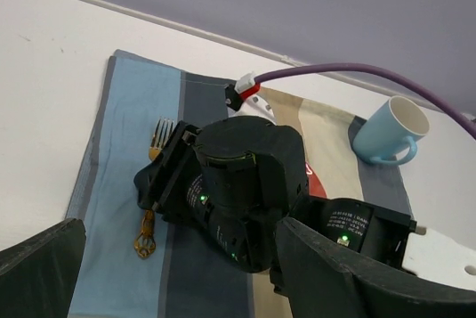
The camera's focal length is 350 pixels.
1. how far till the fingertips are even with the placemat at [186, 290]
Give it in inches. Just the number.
2.9
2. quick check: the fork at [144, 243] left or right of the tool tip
left
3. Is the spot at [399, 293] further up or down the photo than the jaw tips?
down
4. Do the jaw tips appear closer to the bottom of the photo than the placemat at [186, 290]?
no
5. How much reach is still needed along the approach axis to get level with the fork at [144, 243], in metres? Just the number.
0.121
